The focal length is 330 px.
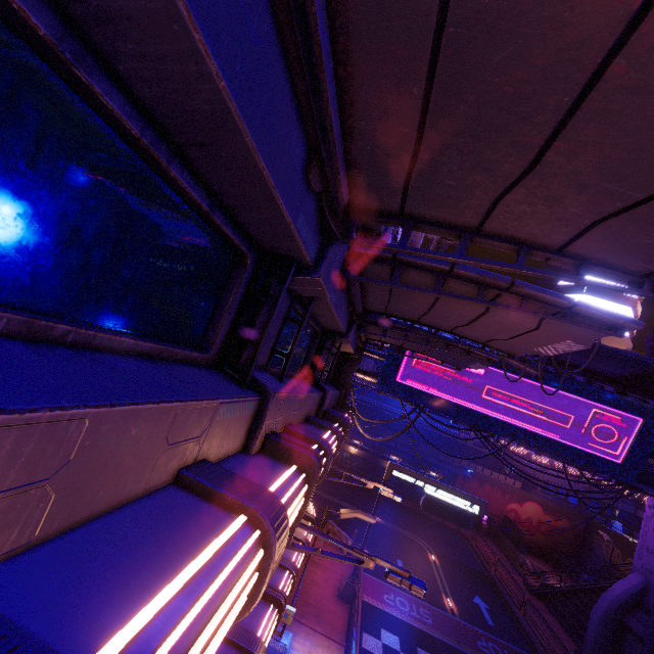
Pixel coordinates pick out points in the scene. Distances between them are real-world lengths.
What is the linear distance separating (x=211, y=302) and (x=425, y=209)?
2.52m

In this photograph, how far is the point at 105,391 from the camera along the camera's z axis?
5.65 ft

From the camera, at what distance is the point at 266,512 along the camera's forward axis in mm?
2438

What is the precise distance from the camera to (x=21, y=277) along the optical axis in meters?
1.72

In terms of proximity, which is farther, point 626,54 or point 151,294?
point 151,294

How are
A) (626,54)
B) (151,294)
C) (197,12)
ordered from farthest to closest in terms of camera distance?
(151,294) > (626,54) > (197,12)

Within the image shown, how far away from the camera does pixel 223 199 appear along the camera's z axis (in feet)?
8.86

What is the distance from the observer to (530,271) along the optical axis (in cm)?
351

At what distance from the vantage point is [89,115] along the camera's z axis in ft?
5.80

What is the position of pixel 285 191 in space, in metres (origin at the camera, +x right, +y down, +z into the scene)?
(-0.34, -1.11, 2.68)

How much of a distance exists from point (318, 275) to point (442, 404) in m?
17.1

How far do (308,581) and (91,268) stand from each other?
67.3 feet

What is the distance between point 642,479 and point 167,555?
24.9 m

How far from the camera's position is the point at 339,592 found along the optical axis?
17047mm

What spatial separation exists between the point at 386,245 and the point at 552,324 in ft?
11.6

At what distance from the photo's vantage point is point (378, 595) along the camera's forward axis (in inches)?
736

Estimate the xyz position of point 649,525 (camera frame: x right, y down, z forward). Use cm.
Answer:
(1927, 1188, 1955)

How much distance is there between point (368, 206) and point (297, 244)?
99 cm

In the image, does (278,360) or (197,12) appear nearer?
(197,12)

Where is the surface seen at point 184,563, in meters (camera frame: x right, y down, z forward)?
(-0.75, 1.24, 1.72)

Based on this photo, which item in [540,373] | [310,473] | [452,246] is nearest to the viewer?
[310,473]

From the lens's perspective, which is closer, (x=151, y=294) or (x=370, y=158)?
(x=151, y=294)

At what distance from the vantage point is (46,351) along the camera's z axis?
1702mm
